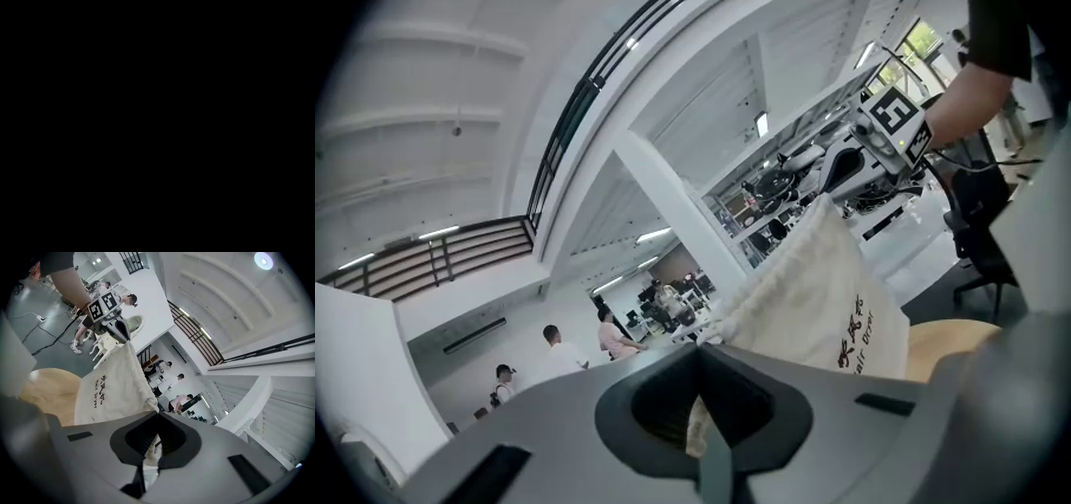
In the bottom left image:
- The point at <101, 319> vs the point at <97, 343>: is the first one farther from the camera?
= No
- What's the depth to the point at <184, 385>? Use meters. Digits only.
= 4.06
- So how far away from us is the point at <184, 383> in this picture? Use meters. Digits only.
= 4.05
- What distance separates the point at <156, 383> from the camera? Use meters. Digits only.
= 4.04
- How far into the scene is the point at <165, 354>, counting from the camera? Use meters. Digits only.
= 4.04
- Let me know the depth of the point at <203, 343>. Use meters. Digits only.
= 2.90
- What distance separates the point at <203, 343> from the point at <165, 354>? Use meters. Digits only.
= 2.04
